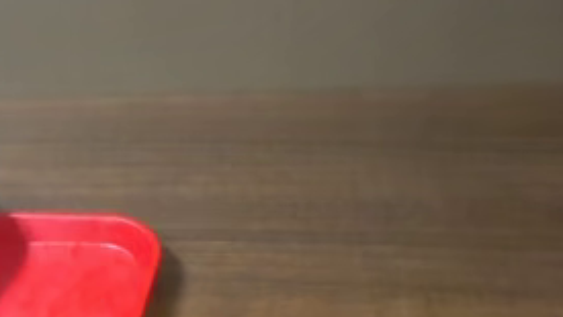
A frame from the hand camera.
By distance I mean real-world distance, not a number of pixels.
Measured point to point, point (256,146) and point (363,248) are 0.15 meters apart.
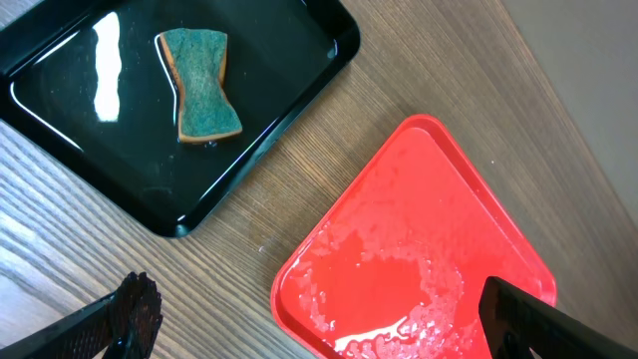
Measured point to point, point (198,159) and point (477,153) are 0.36 meters apart.
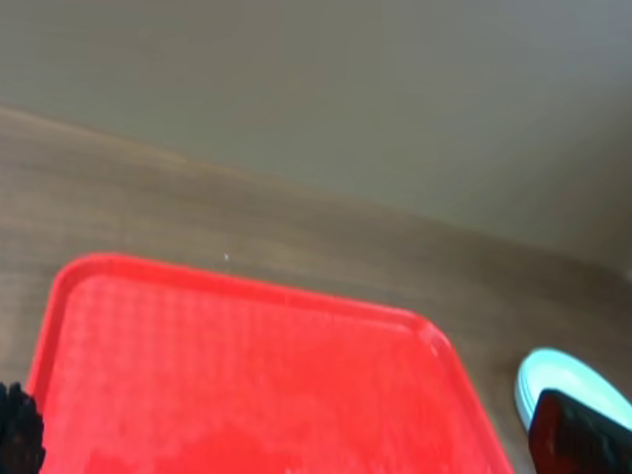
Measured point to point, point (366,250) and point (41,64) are 0.43 meters apart.
